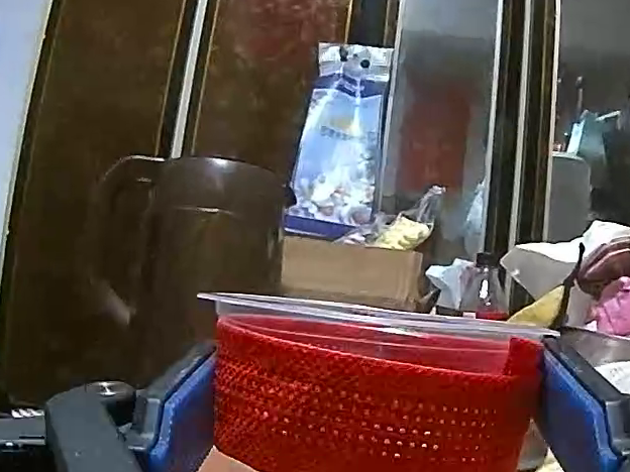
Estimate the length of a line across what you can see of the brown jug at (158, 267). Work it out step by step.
Actual size ~ 19.5 cm
Edge pixels: (85, 258), (278, 283)
Apparent size = sqrt((278 - 85)**2 + (283 - 258)**2) = 195 px
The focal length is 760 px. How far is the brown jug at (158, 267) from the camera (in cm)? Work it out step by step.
Depth = focal length * actual size / apparent size = 760 * 19.5 / 195 = 76.0 cm
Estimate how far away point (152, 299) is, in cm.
70.0
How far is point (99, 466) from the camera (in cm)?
7.5
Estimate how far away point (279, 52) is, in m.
1.415
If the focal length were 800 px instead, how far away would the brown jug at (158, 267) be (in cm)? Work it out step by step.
Depth = focal length * actual size / apparent size = 800 * 19.5 / 195 = 80.0 cm
